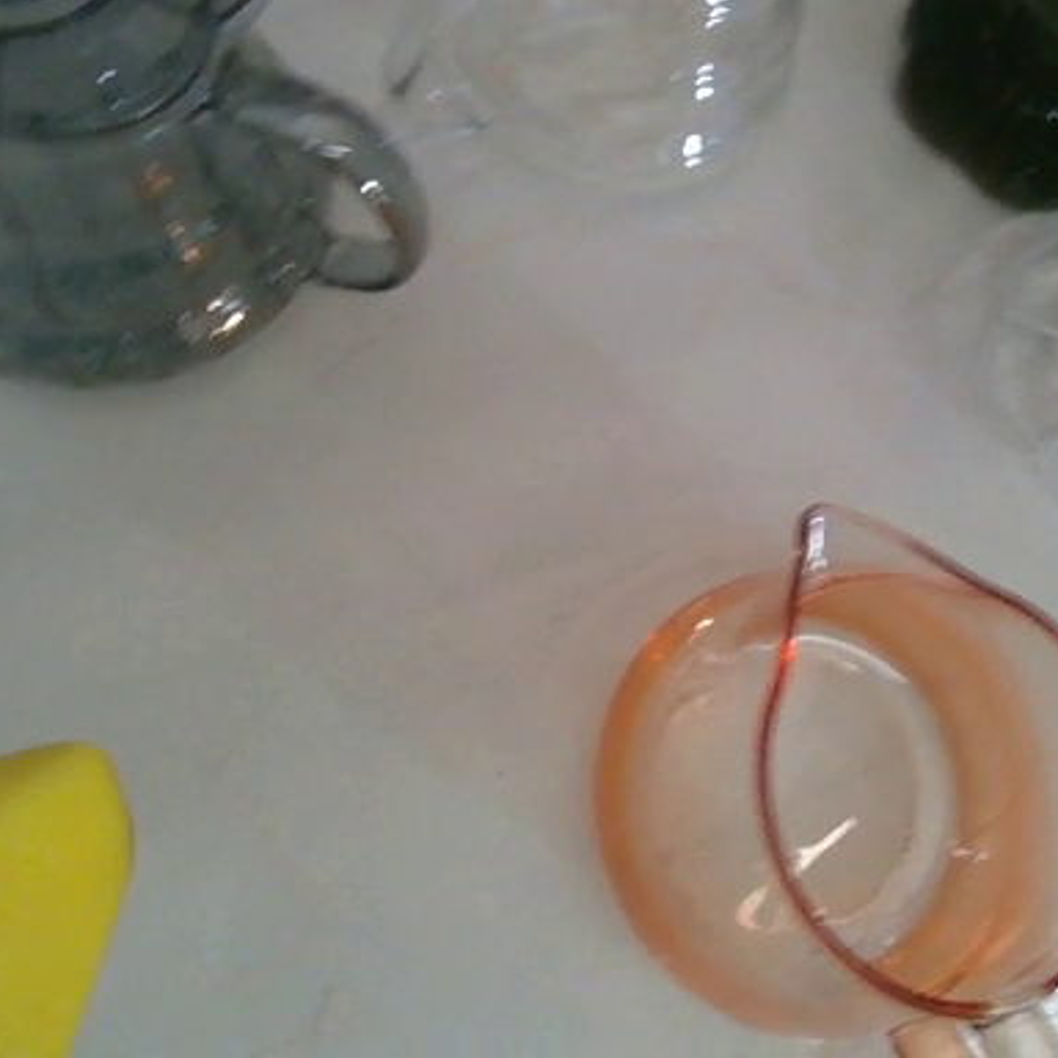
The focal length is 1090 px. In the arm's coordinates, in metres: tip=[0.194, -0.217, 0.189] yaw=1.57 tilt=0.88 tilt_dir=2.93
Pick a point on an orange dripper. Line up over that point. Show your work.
Orange dripper: pixel (869, 811)
Spot straight below the gripper: (485, 841)
Gap right in the picture ≈ 0.095 m
Gap up in the picture ≈ 0.006 m
Picture right, in the arm's axes = (cos(yaw), sin(yaw)) = (cos(1.57), sin(1.57)) = (0.001, 1.000)
Picture up, in the arm's axes = (-sin(yaw), cos(yaw)) = (-1.000, 0.001)
Move = gap right × picture right + gap up × picture up = 0.095 × (0.001, 1.000) + 0.006 × (-1.000, 0.001) = (-0.006, 0.095) m
New position = tip + move = (0.194, -0.217) + (-0.006, 0.095) = (0.188, -0.122) m
Length of the move = √((-0.006)² + 0.095²) = 0.095 m
Already lined up (within 0.02 m)? 0.095 ≥ 0.02, so no
